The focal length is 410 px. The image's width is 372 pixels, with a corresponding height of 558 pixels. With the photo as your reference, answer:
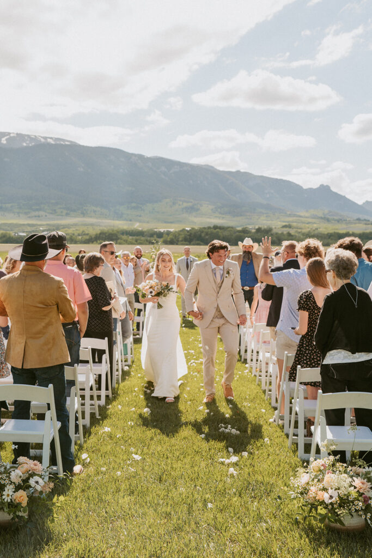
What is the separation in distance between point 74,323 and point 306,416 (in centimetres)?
324

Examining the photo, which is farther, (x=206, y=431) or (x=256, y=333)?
(x=256, y=333)

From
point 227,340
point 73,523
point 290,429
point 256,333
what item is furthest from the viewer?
point 256,333

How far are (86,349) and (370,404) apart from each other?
4.61 metres

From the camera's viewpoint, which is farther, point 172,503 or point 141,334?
point 141,334

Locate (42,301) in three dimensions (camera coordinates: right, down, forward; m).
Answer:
(-1.46, 0.23, 4.22)

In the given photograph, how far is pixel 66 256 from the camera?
36.4ft

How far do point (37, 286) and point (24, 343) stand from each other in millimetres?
618

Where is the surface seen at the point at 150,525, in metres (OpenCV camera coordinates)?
(-0.33, 2.28, 3.85)

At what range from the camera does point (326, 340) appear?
4.37m

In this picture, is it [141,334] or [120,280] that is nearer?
[120,280]

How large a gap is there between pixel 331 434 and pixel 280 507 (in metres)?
0.88

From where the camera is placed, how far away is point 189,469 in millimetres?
4934

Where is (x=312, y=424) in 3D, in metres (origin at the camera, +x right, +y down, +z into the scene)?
(1.72, 1.96, 5.61)

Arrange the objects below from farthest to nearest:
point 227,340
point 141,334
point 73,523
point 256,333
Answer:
point 141,334, point 256,333, point 227,340, point 73,523

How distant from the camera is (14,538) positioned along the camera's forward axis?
3.62 meters

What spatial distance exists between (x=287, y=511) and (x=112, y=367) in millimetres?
4765

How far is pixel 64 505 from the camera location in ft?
13.4

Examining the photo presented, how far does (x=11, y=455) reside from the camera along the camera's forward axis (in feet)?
17.3

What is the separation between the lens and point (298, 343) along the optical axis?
20.1 feet

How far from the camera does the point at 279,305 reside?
7465 mm

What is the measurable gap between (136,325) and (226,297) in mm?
9075

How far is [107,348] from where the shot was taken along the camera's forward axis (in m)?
7.19
